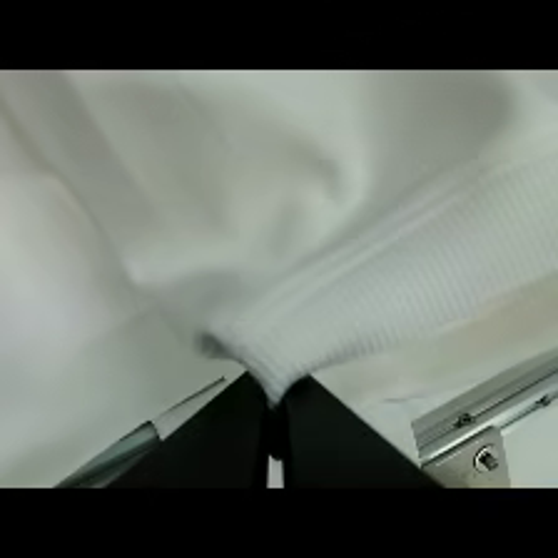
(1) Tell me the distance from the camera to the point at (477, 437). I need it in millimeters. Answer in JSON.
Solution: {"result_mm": 388}
